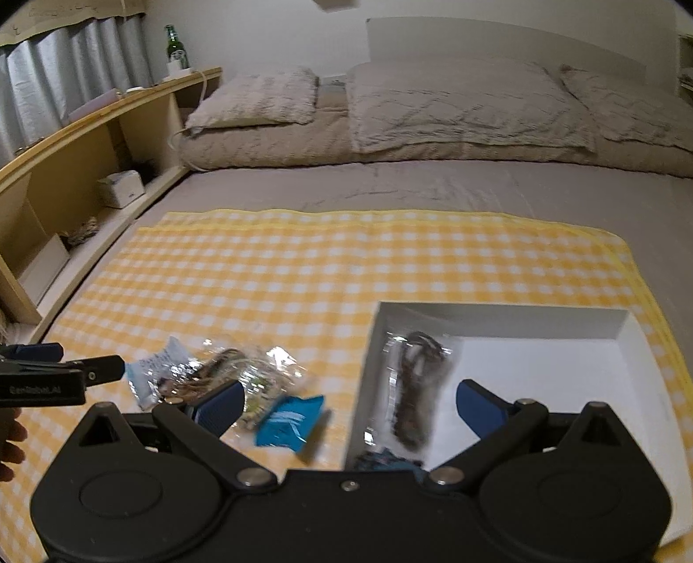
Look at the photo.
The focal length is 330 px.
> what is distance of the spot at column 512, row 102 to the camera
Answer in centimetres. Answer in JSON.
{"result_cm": 71.6}
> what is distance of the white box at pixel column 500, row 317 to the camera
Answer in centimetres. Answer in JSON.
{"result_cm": 32.6}
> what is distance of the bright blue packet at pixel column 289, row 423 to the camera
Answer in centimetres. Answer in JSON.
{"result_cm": 27.6}
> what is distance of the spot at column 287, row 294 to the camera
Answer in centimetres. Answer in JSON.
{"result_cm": 45.6}
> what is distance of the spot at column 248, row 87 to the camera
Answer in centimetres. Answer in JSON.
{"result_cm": 80.5}
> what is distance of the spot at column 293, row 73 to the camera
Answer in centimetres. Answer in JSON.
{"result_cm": 84.3}
